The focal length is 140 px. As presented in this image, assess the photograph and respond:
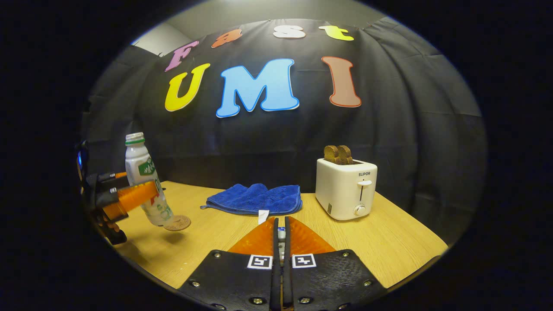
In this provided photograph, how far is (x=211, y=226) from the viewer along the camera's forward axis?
0.978ft

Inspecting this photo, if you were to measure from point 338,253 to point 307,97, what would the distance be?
56.6cm

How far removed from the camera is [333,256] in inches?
2.36

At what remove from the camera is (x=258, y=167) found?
1.838ft

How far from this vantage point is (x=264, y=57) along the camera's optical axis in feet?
1.608

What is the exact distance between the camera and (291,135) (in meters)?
0.524

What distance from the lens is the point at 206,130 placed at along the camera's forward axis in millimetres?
551

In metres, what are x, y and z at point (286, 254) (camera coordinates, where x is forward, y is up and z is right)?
(0.073, -0.075, 0.007)

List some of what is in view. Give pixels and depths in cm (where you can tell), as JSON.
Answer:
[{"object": "blue cloth", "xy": [255, 198], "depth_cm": 40.3}, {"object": "wooden table", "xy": [389, 246]}, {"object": "white toaster", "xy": [345, 188], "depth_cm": 28.9}]

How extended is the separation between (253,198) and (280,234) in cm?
31.9

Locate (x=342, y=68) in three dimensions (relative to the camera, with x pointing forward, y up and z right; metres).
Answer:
(0.463, 0.493, 0.315)

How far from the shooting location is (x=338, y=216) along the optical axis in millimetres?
301

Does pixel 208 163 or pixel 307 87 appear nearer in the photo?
pixel 307 87

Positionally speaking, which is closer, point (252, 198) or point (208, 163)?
point (252, 198)

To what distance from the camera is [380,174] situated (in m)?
0.506

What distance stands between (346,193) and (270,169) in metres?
0.333

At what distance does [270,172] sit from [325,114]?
0.351 m

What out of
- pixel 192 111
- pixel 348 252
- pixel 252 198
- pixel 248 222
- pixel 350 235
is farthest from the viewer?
pixel 192 111
